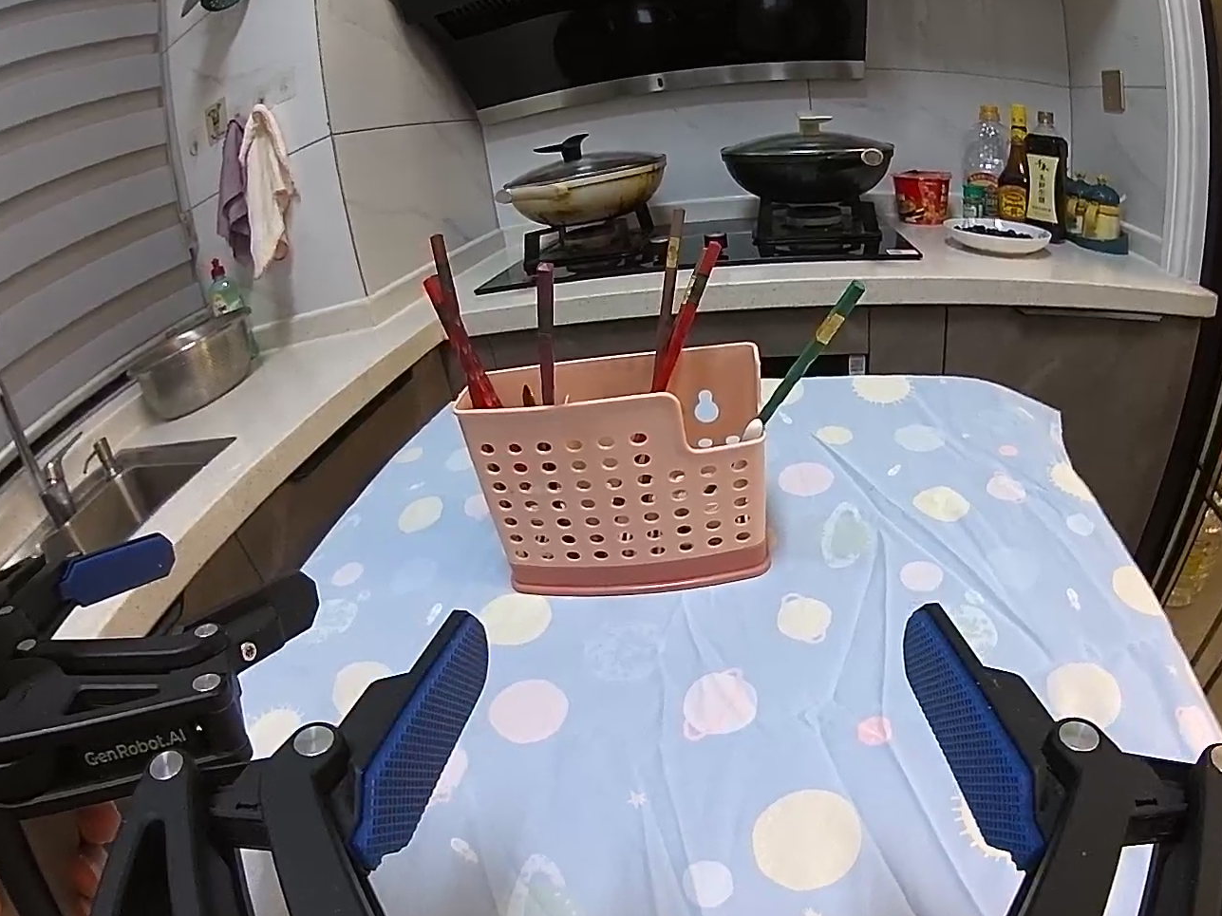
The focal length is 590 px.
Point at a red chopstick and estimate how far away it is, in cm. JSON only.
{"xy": [706, 262], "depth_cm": 34.0}
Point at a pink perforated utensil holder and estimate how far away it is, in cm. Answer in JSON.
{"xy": [623, 489], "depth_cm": 35.7}
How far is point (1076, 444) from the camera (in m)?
0.890
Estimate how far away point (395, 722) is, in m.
0.075
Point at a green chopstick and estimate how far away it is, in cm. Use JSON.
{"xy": [828, 327], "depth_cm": 30.3}
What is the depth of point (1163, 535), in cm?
96.6
